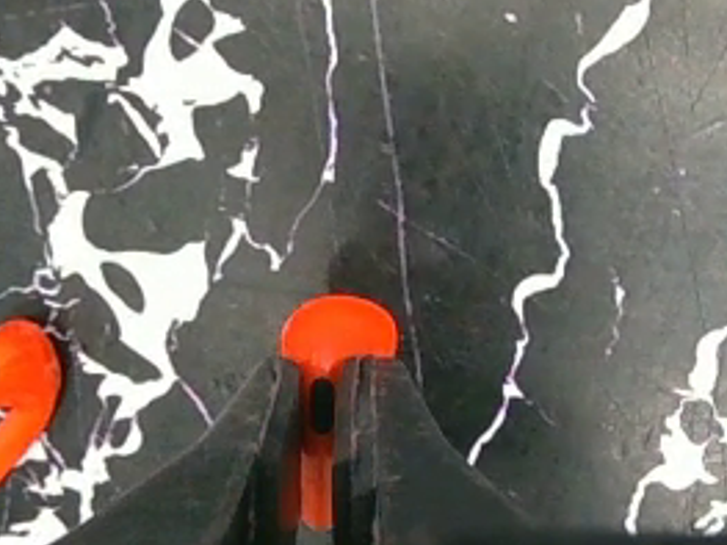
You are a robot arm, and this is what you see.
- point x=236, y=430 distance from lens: 113 mm.
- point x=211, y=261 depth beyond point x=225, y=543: 93 mm.
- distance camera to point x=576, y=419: 172 mm.
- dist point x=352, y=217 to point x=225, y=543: 93 mm.
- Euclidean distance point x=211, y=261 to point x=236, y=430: 66 mm.
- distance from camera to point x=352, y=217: 171 mm.
